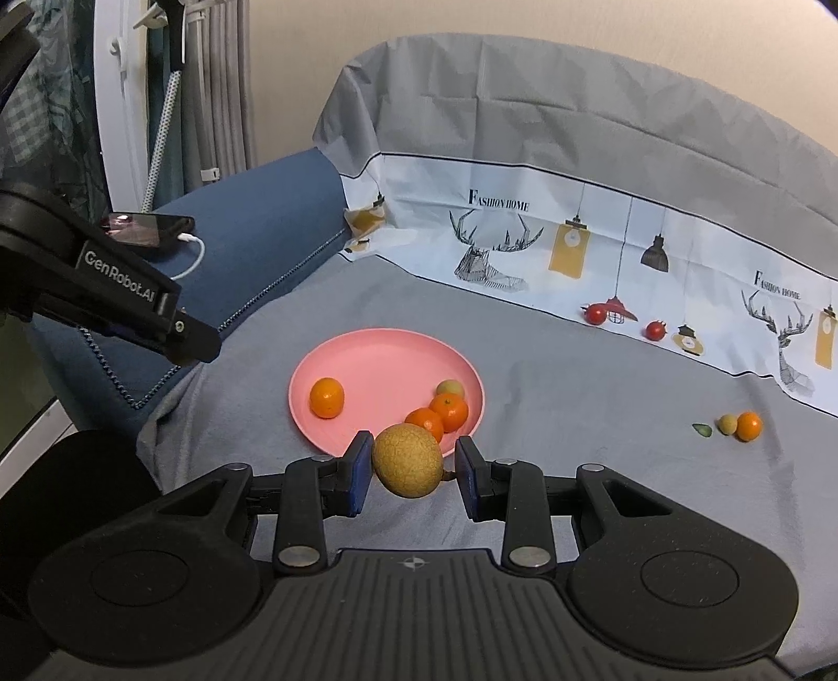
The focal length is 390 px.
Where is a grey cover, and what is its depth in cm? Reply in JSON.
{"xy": [615, 121], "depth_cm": 54.9}
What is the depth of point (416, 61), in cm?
61.1
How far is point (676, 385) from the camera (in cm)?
45.2
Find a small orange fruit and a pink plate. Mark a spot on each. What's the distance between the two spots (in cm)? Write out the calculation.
Small orange fruit: at (327, 393), depth ≈ 37.5 cm
Pink plate: at (388, 372), depth ≈ 44.4 cm
Difference in the image plane ≈ 5.8 cm
Depth difference = 44.4 − 37.5 = 6.9 cm
Distance = √(difference in the image plane² + depth difference²) = √(5.8² + 6.9²) = 9.0 cm
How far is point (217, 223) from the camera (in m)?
0.43
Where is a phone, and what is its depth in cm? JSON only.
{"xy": [150, 235], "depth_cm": 34.3}
